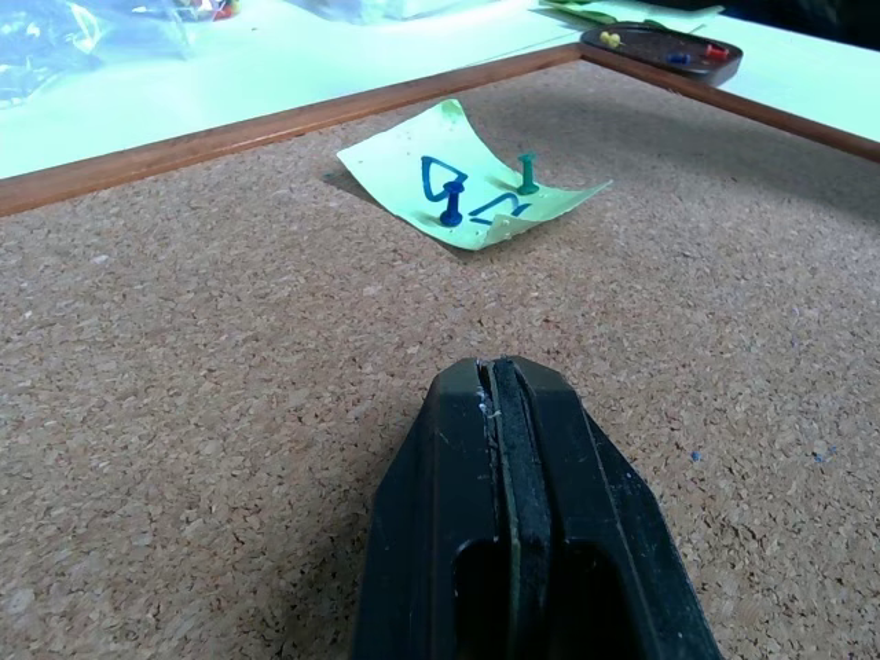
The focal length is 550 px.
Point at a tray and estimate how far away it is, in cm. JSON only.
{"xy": [664, 51], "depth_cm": 33.0}
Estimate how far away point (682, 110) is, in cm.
25.8
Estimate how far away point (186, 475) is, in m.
0.099
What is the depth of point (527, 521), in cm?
6.1
